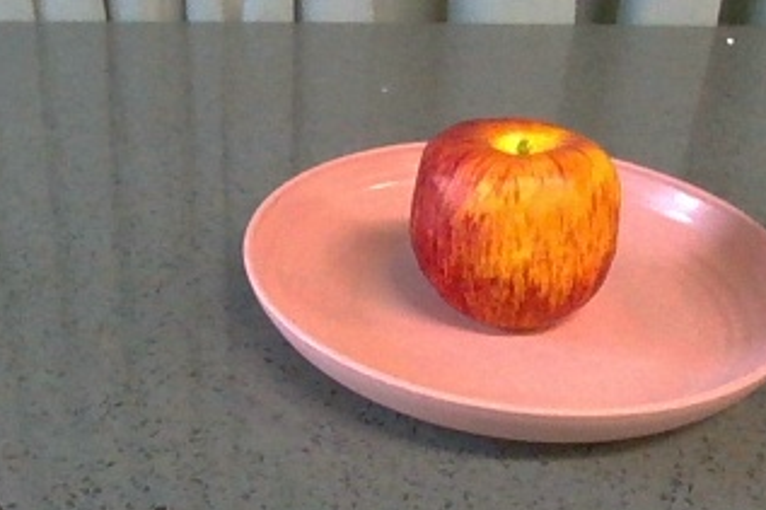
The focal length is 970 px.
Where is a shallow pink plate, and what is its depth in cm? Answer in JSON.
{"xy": [701, 310], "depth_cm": 34.2}
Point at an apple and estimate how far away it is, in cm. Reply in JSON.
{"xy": [513, 206], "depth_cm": 30.2}
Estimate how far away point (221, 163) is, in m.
0.483
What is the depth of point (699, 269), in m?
0.359
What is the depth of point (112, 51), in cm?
64.7
